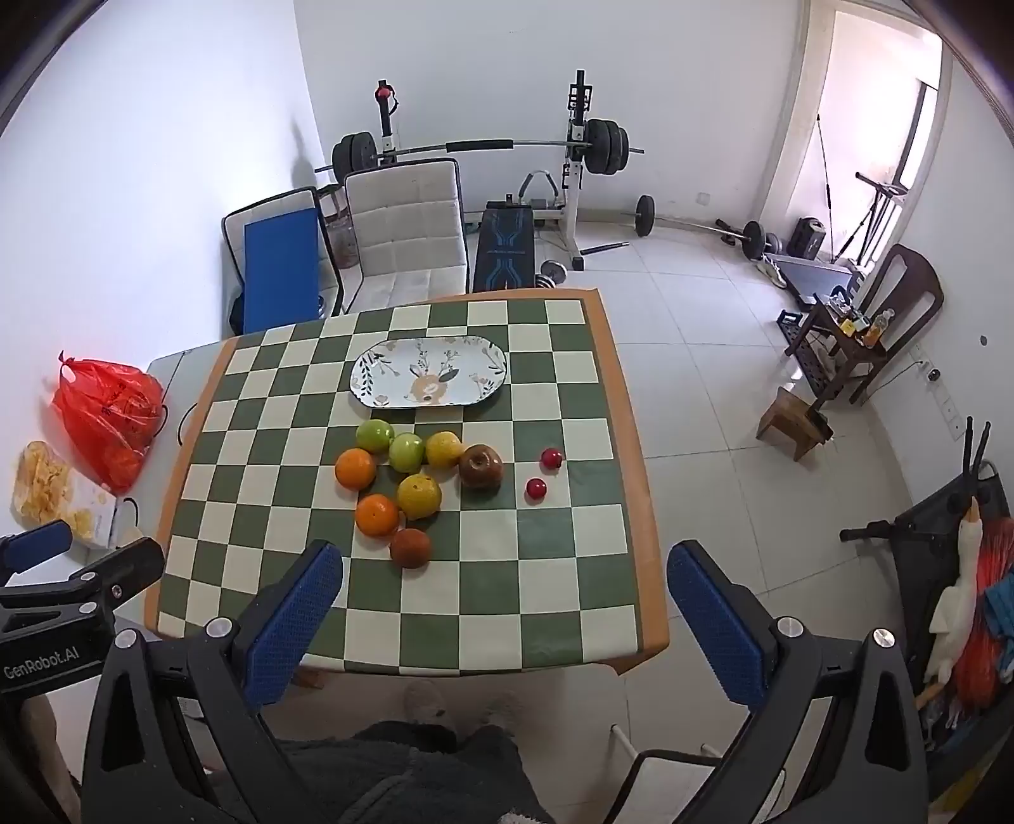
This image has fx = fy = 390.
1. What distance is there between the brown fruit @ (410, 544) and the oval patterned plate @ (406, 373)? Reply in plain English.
Somewhere around 13.1 in.
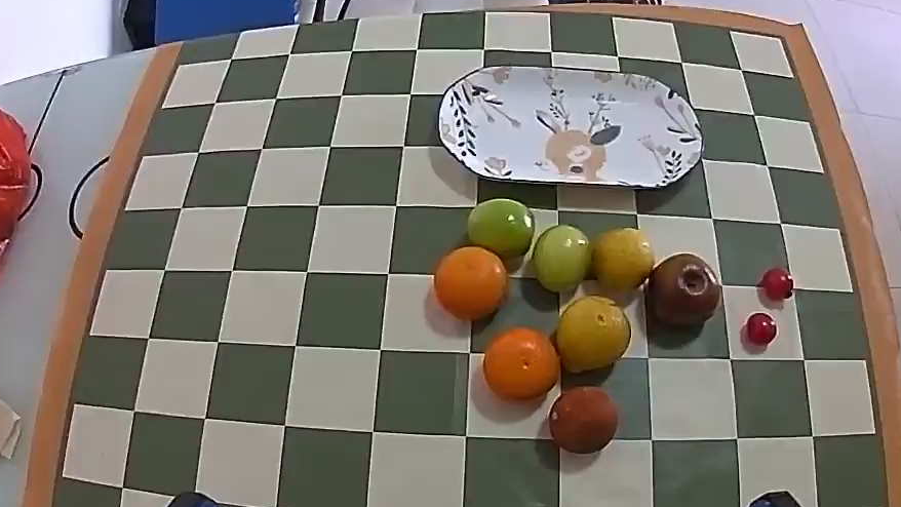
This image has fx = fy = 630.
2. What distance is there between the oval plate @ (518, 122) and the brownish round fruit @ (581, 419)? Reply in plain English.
Somewhere around 13.4 in.
